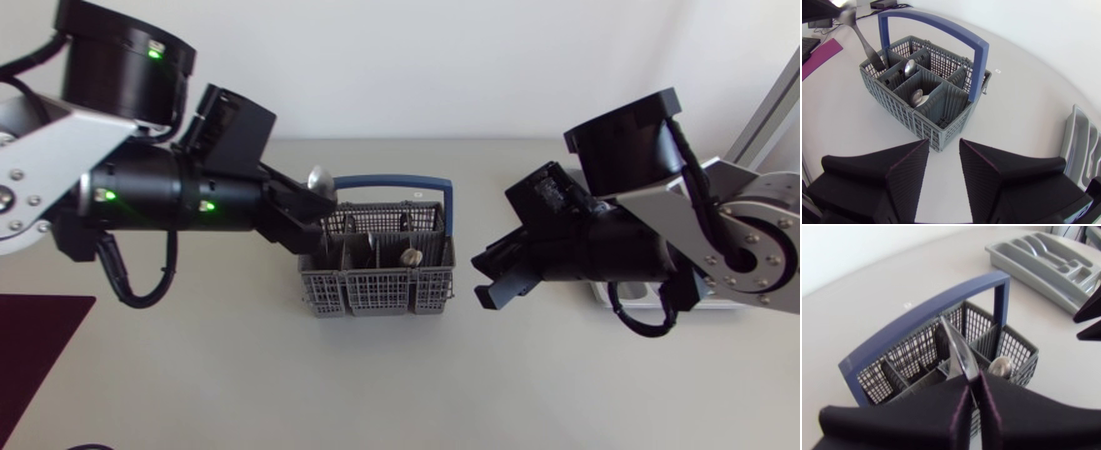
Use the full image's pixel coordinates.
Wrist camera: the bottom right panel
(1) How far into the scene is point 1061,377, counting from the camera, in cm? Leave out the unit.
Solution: 38.2
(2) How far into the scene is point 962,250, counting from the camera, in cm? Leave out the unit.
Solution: 71.3
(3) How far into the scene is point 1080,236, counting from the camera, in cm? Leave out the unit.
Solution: 121.9
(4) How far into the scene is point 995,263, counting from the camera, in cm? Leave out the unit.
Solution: 62.1
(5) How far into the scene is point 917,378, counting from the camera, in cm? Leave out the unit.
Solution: 35.8
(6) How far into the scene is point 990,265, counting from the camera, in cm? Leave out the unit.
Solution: 64.5
